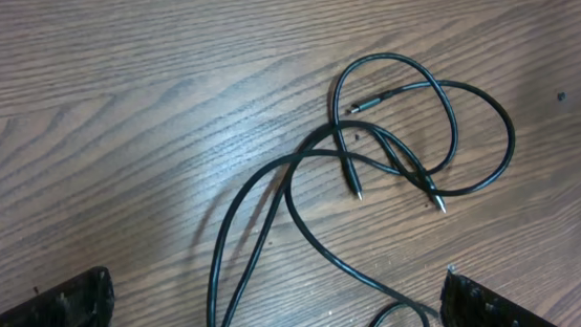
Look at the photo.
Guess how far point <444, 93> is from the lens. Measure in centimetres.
31.3 cm

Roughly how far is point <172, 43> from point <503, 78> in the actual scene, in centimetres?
31.2 cm

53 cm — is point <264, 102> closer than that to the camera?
yes

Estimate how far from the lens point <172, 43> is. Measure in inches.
9.9 in

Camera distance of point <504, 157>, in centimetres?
32.9 cm

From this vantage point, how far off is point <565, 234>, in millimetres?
345 mm

